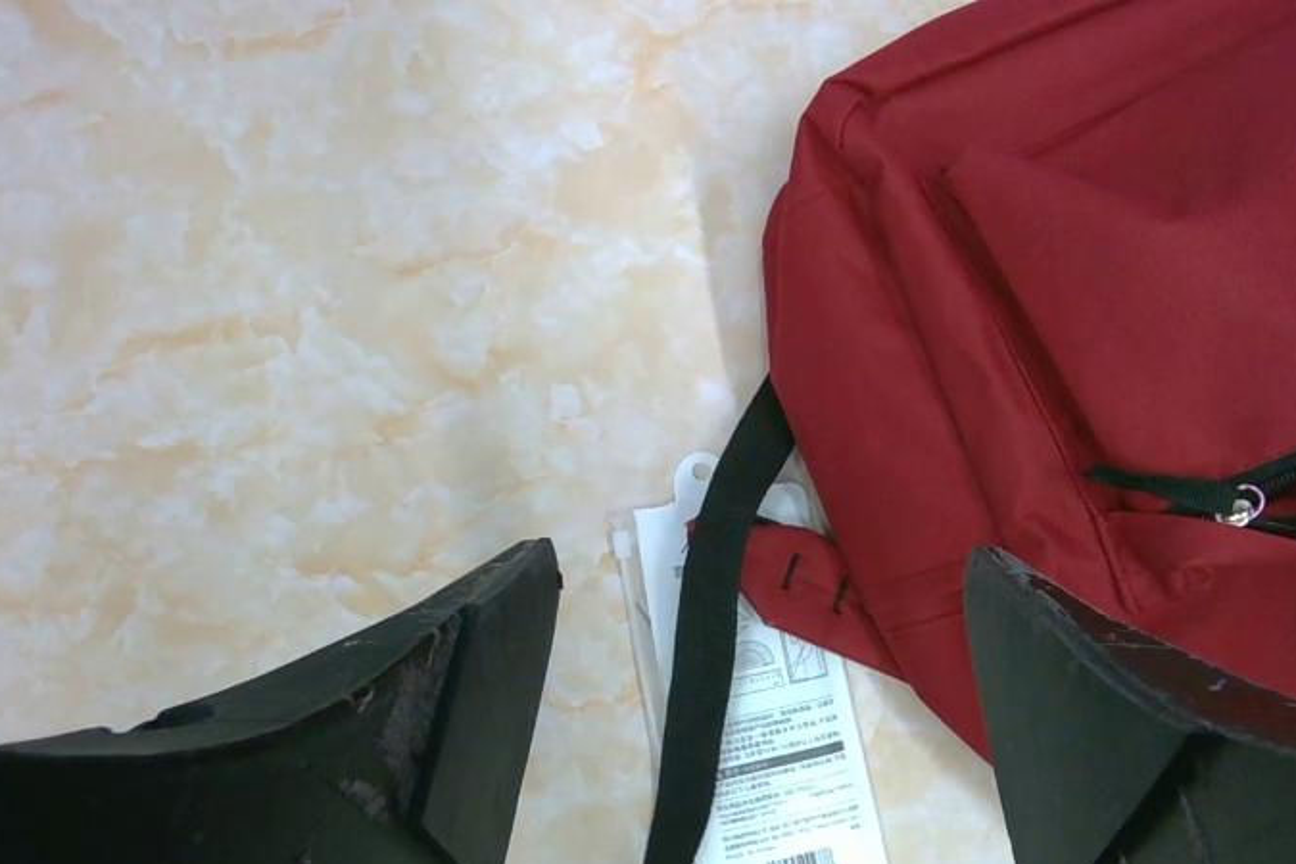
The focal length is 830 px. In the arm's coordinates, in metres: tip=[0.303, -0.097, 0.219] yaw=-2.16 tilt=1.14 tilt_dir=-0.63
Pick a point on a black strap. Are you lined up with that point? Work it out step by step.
Black strap: pixel (707, 674)
Spot straight below the gripper: (716, 633)
Offset right in the image ~ -0.003 m
Offset up in the image ~ -0.015 m
Image right, in the arm's axes = (cos(yaw), sin(yaw)) = (cos(-2.16), sin(-2.16)) = (-0.556, -0.831)
Image up, in the arm's axes = (-sin(yaw), cos(yaw)) = (0.831, -0.556)
Move = offset right * image right + offset up * image up = -0.003 * (-0.556, -0.831) + (-0.015) * (0.831, -0.556) = (-0.011, 0.011) m
Target = tip + move = (0.303, -0.097) + (-0.011, 0.011) = (0.292, -0.086) m
Length of the move = sqrt((-0.011)**2 + 0.011**2) = 0.016 m
Lined up (within 0.02 m)? 0.016 < 0.02, so yes
